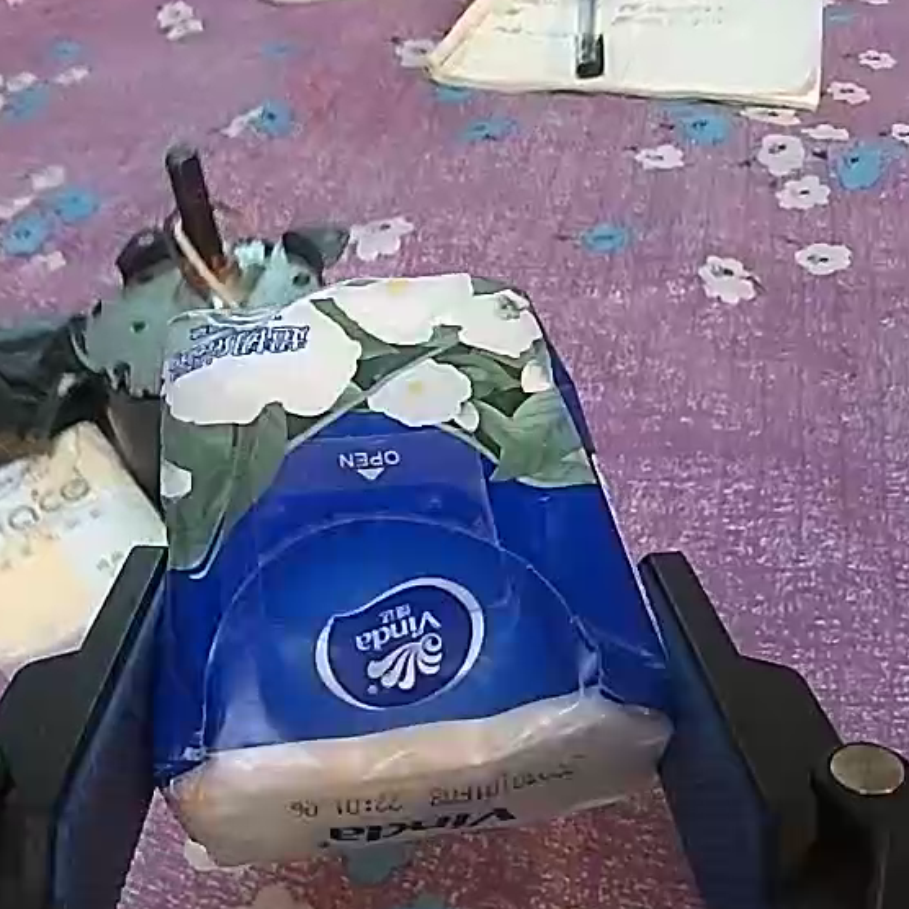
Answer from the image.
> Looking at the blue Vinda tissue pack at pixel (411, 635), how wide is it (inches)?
2.0
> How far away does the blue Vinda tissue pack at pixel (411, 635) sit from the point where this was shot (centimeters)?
10.0
